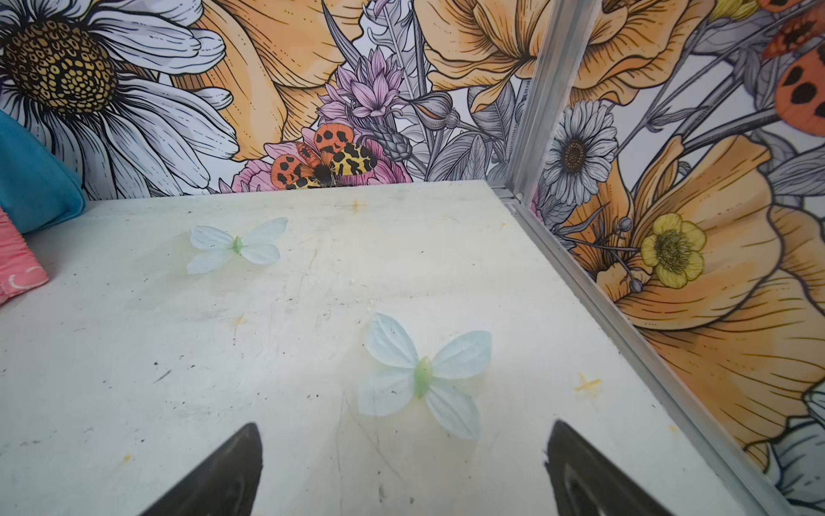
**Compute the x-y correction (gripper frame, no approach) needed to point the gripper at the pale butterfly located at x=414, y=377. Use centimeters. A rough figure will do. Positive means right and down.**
(1, 8)

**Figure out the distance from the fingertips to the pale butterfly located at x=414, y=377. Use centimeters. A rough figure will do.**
13

